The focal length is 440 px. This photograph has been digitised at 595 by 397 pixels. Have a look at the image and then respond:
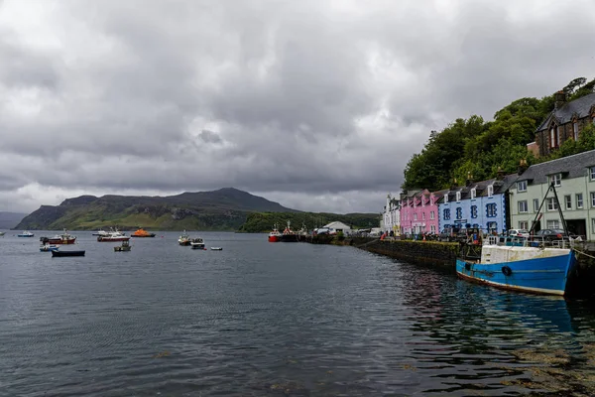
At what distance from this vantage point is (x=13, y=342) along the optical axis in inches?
861

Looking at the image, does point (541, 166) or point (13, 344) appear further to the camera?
point (541, 166)

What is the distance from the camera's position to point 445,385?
14.5 meters

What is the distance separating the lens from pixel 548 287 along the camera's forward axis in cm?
3288

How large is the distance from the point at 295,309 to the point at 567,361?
16.7 meters

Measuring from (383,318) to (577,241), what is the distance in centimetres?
2161

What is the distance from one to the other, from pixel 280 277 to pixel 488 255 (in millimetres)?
22643

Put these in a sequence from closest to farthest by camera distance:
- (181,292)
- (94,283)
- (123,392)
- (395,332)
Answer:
1. (123,392)
2. (395,332)
3. (181,292)
4. (94,283)

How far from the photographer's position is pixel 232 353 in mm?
18922

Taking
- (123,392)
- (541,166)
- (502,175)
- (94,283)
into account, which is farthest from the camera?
(502,175)

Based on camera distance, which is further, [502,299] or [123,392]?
[502,299]

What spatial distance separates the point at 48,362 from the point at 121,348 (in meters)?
2.93

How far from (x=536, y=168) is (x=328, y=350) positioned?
175 ft

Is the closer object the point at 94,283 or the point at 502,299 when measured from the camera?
the point at 502,299

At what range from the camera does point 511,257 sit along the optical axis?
118 feet

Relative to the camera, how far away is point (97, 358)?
61.0 feet

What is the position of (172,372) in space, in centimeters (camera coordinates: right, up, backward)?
(-472, -655, -1647)

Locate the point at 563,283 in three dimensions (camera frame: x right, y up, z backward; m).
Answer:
(19.29, -6.14, -31.69)

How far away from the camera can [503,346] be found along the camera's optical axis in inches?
760

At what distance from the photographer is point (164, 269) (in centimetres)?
6300

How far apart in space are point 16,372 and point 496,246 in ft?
118

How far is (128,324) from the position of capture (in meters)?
25.6

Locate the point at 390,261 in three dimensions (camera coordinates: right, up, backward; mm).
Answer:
(15794, -10727, -74500)
